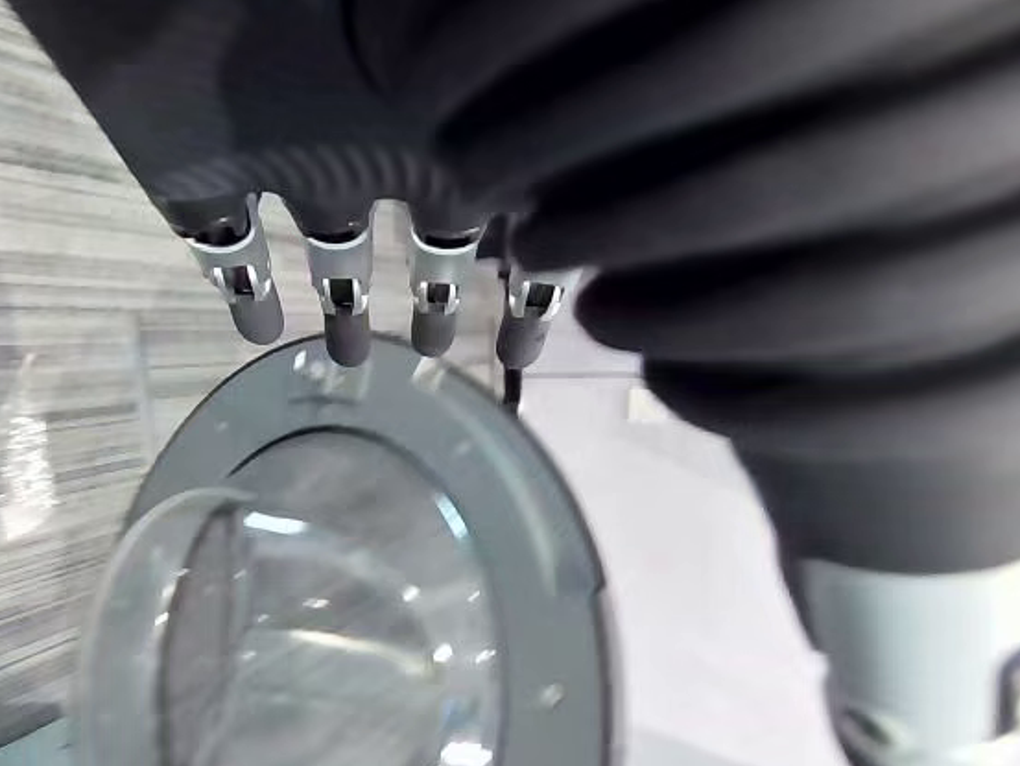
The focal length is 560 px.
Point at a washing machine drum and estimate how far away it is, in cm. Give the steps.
Location: (347, 637)
Endpoints: (102, 586), (602, 586)
Span in pixels = 602 - 102 = 500 px
Physical span ≈ 26.0 cm
Distance from the camera = focal length × physical span / span in pixels = 560 × 26.0 / 500 = 29.1 cm
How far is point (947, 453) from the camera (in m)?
0.06
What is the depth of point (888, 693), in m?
0.09
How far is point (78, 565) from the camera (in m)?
0.64
